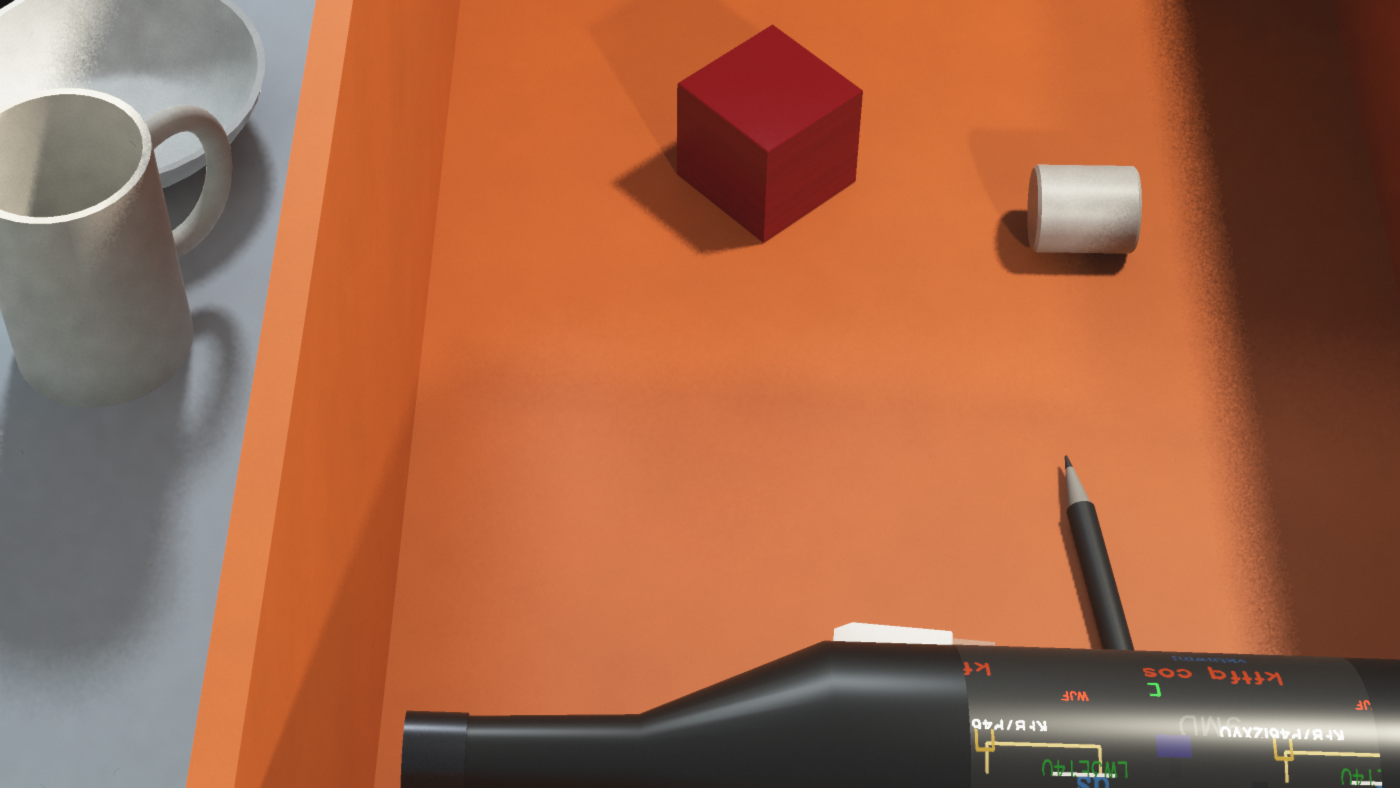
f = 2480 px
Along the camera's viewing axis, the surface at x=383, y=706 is 33.1 inches out.
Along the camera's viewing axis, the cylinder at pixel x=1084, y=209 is 37.5 inches out.
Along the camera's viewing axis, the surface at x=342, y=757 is 29.4 inches out.
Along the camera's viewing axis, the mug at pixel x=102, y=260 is 34.3 inches out.
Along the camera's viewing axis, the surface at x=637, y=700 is 33.2 inches out.
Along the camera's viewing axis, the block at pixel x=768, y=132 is 37.2 inches out.
